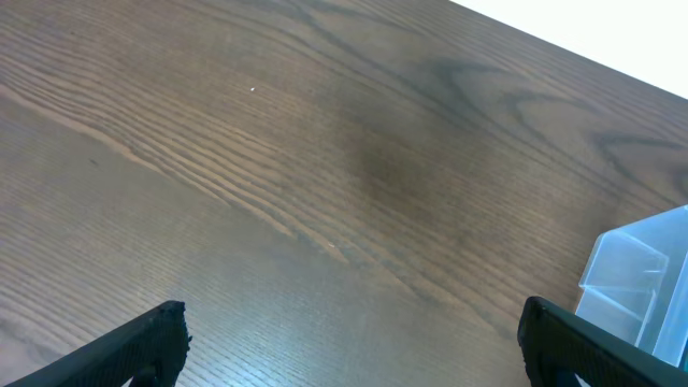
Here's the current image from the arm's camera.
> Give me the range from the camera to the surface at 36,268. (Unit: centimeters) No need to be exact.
34 cm
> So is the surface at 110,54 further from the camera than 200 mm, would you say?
yes
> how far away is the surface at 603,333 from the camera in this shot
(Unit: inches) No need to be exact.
3 in
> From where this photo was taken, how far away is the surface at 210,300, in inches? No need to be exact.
13 in
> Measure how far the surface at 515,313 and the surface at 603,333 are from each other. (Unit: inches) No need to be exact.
13 in
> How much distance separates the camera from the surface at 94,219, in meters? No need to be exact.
0.35 m
